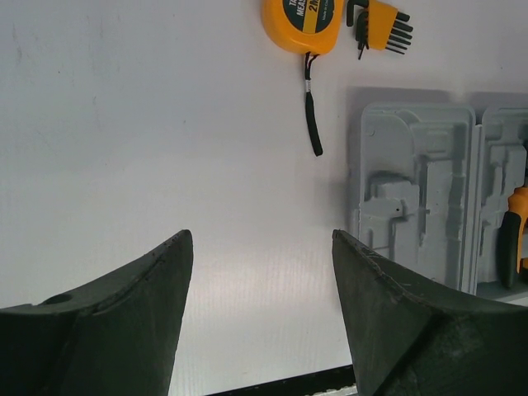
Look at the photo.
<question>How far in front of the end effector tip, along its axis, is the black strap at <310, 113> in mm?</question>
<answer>135</answer>
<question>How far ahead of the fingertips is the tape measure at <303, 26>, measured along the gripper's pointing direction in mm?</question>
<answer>158</answer>
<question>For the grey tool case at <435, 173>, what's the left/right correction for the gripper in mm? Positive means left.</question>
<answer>-156</answer>
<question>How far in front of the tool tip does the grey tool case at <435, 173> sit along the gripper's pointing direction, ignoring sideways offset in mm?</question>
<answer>121</answer>
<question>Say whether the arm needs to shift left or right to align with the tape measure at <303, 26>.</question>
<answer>right</answer>
